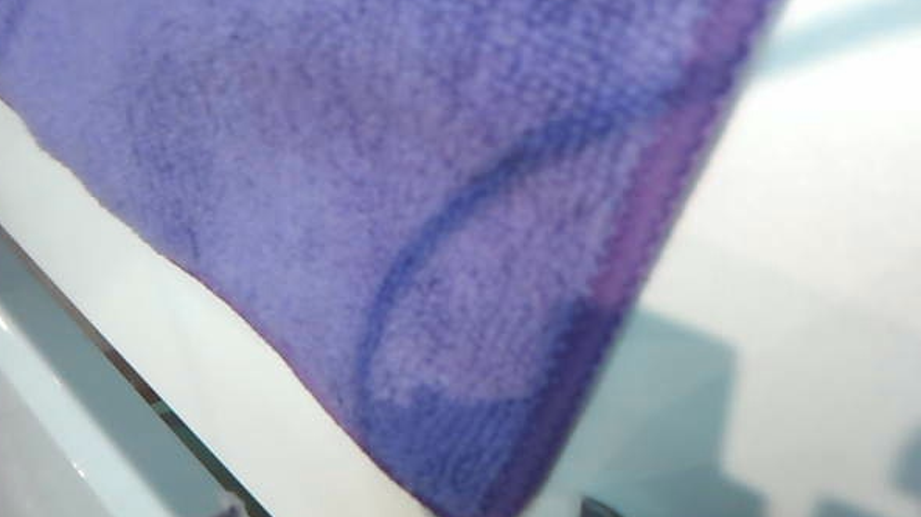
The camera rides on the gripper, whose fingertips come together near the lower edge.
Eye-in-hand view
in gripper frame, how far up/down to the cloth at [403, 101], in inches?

up by 1.9 inches

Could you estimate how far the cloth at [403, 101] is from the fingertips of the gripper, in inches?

2.2 inches

